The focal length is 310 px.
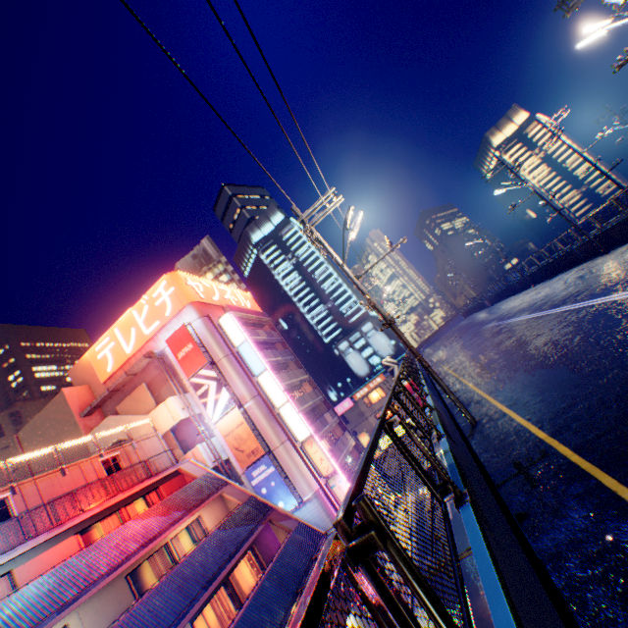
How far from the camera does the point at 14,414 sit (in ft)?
158

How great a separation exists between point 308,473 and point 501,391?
762 inches

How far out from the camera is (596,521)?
395cm

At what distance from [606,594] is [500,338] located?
18.5 meters

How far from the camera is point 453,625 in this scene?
1404 millimetres

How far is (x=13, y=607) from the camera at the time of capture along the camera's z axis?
11.4 metres

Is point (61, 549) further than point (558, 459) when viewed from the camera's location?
Yes

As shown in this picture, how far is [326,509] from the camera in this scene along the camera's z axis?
24516mm

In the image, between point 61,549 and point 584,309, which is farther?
point 61,549

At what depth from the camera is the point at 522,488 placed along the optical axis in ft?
18.0

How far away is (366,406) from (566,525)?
4628cm

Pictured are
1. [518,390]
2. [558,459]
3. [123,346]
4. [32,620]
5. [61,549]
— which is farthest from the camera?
[123,346]

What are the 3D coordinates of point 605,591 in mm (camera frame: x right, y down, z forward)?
(2962, 2812, 3186)

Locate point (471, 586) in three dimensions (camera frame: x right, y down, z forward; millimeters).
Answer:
(9773, 16897, 19484)

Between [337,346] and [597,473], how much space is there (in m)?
74.9

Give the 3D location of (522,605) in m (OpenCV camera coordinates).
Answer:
(1.59, 2.23, 2.40)

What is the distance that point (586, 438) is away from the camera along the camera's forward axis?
217 inches

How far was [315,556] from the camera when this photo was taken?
18.2 m

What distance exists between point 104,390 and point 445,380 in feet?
105

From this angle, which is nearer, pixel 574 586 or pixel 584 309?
pixel 574 586

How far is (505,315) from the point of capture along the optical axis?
2734cm

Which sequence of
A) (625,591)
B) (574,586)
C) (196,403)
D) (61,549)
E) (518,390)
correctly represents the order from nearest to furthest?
(625,591) → (574,586) → (518,390) → (61,549) → (196,403)

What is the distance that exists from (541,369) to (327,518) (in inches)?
827
